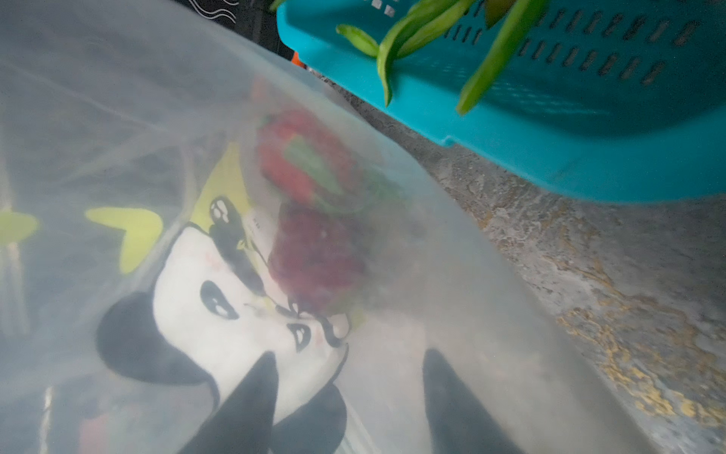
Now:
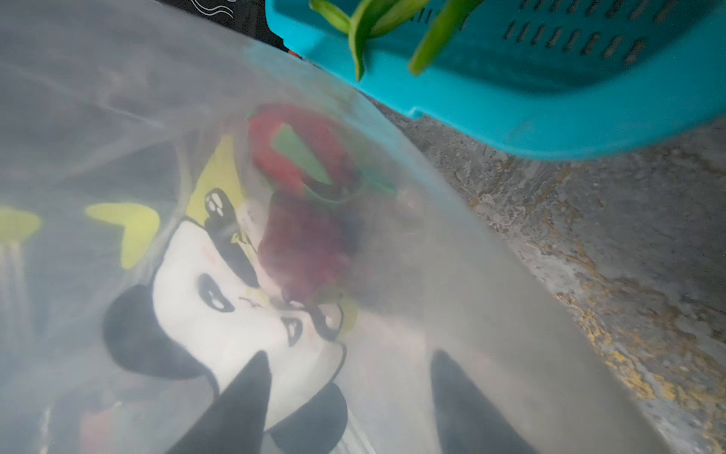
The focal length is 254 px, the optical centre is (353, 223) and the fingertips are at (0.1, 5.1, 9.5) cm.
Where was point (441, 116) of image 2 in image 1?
[477, 147]
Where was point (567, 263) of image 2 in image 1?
[584, 279]
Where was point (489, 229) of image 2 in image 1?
[502, 247]
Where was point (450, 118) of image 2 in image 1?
[488, 151]
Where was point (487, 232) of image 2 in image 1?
[497, 254]
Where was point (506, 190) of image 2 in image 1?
[521, 204]
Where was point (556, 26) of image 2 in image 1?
[572, 45]
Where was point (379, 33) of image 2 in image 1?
[404, 54]
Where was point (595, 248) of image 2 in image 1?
[613, 266]
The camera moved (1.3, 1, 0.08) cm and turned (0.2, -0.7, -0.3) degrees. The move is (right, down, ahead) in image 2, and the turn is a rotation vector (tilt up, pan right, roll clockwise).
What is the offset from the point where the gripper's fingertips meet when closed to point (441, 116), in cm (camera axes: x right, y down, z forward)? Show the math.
In image 1: (477, 147)
Lens distortion: small
Without the rotation = (477, 147) rotated by (-0.2, 0.7, 0.3) degrees = (481, 148)
Shift in x = 481 - 441 = 40 px
Pixels from centre = 481 - 353 = 128 px
Depth = (focal length · move right - pixels from centre · move ahead) / shift = (254 · 1.3 - 128 · 0.08) / 40 = (330.2 - 10.24) / 40 = 319.96 / 40 = 8.0 cm
Right of the camera ≈ 2.8 cm
Down from the camera ≈ -3.1 cm
Offset = (right, down, depth) - fingertips = (2.8, -3.1, 8.0) - (0.1, 5.1, 9.5) = (2.7, -8.2, -1.5) cm
Would the fingertips close on that exact spot? no
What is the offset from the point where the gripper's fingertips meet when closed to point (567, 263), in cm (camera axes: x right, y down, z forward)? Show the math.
In image 1: (584, 279)
Lens distortion: small
Without the rotation = (584, 279) rotated by (-0.2, 0.7, 0.3) degrees = (590, 282)
Shift in x = 590 - 567 = 23 px
Pixels from centre = 590 - 353 = 237 px
Depth = (focal length · move right - pixels from centre · move ahead) / shift = (254 · 1.3 - 237 · 0.08) / 23 = (330.2 - 18.96) / 23 = 311.24 / 23 = 13.5 cm
Right of the camera = (x - centre x) · depth / focal length = (567 - 353) · 13.5 / 254 = 11.4 cm
Down from the camera = (y - centre y) · depth / focal length = (263 - 223) · 13.5 / 254 = 2.1 cm
Offset = (right, down, depth) - fingertips = (11.4, 2.1, 13.5) - (0.1, 5.1, 9.5) = (11.3, -3.0, 4.0) cm
Would the fingertips close on that exact spot? no
